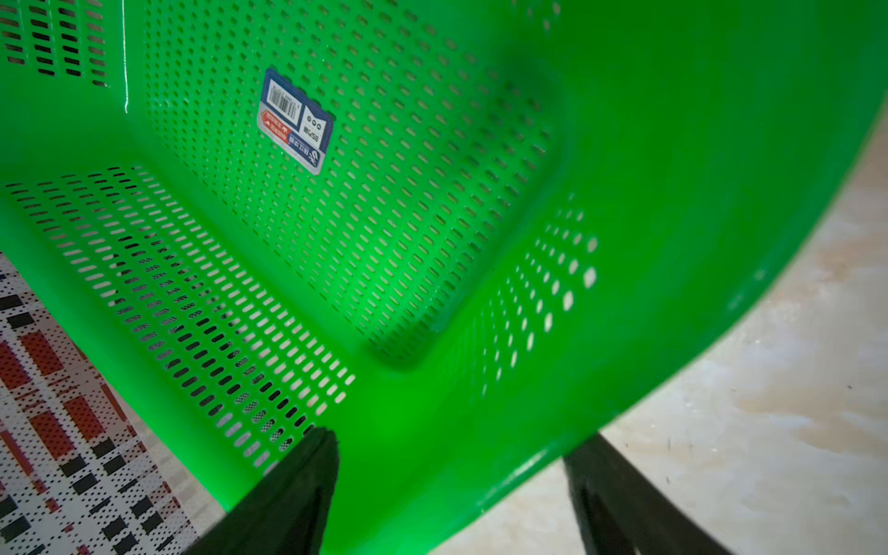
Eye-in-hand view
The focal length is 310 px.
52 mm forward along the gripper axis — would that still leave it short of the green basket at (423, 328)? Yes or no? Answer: Yes
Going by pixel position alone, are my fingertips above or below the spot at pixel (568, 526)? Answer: In the image, the fingertips are above the spot at pixel (568, 526).
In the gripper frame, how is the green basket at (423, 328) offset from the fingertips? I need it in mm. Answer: The gripper should go 13 mm to the left, 26 mm down and 96 mm forward.
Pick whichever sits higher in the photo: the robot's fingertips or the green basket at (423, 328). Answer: The green basket at (423, 328) is higher in the photo.
